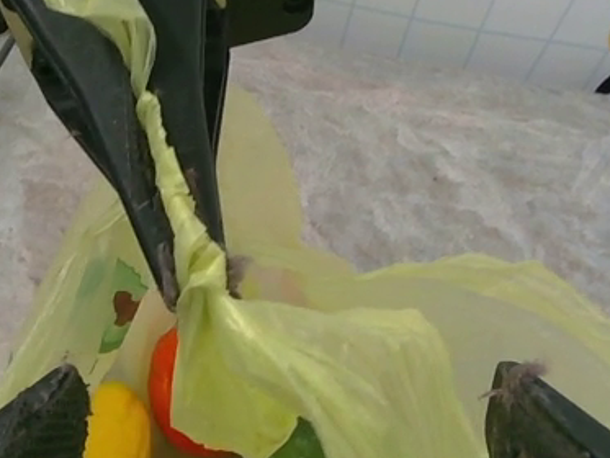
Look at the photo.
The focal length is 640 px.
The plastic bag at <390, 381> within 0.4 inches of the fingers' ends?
No
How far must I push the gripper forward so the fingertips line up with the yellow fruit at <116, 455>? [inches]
About 5.2 inches along the axis.
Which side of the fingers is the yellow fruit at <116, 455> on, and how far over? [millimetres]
Something like 75 millimetres left.
